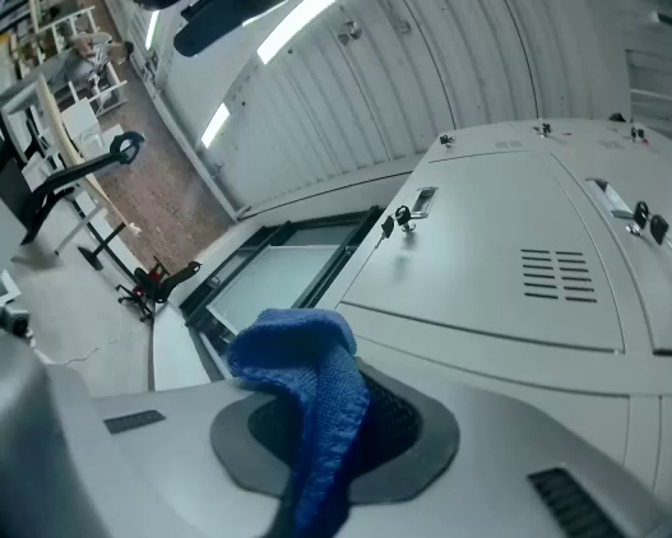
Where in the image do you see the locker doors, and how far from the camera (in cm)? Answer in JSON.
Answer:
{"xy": [492, 255], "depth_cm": 16.0}

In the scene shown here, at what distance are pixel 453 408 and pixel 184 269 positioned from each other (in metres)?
3.416

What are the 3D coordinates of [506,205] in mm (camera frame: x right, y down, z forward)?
(225, -82, 195)

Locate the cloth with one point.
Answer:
(307, 397)

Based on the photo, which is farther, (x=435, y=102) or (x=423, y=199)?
(x=435, y=102)

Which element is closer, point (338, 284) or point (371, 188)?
point (338, 284)

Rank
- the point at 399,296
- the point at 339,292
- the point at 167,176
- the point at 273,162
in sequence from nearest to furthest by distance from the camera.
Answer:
1. the point at 399,296
2. the point at 339,292
3. the point at 273,162
4. the point at 167,176

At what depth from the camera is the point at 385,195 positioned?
1892 mm

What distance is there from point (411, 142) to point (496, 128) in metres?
1.410

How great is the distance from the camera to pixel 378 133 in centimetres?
172.8

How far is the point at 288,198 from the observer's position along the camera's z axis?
2892 mm

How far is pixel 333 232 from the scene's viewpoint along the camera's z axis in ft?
7.586

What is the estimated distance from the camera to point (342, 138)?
6.464 feet

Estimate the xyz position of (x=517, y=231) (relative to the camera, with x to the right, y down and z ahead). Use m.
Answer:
(0.199, -0.040, 0.162)

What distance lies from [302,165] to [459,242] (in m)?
2.844

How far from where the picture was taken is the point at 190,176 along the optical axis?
341.7cm

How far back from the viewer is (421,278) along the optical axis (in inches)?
7.34

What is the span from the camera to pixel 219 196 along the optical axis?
12.574ft

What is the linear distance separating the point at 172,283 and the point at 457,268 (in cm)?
331.3
